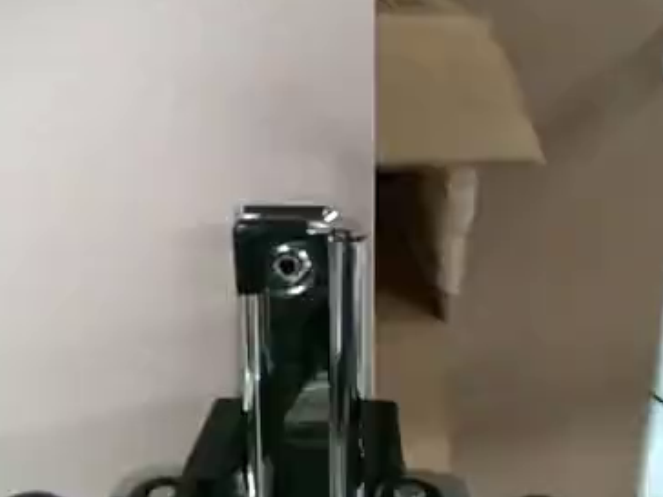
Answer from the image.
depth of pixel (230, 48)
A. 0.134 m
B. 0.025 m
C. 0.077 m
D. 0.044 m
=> A.
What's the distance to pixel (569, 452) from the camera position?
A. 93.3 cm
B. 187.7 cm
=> A.
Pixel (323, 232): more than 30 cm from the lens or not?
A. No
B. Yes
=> A.
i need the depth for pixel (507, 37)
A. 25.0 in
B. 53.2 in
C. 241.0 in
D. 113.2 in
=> A.
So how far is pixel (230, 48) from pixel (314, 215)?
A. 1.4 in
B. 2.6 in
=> A.
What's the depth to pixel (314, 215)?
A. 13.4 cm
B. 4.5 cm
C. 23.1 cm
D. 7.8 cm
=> A.
